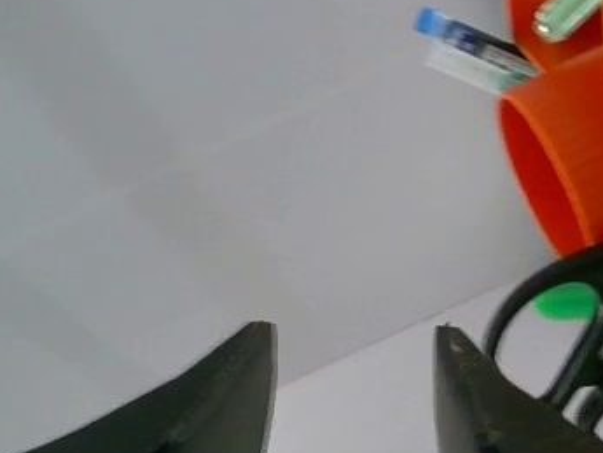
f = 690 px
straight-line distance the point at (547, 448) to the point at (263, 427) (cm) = 8
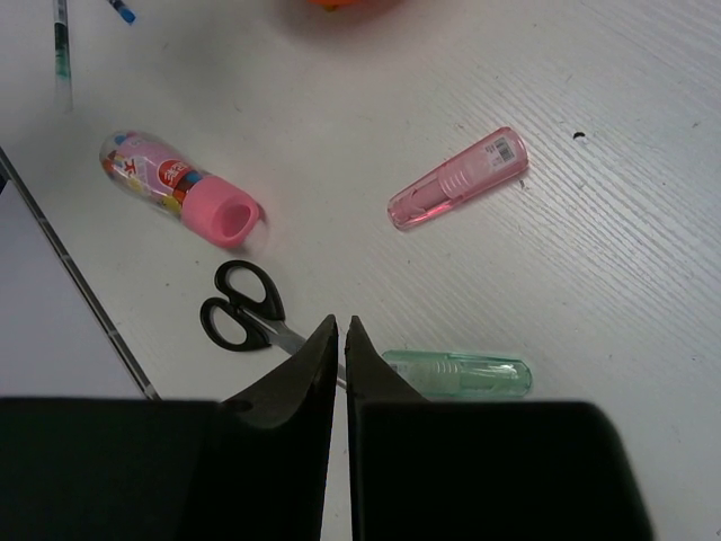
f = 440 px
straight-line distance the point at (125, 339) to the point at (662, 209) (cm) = 39
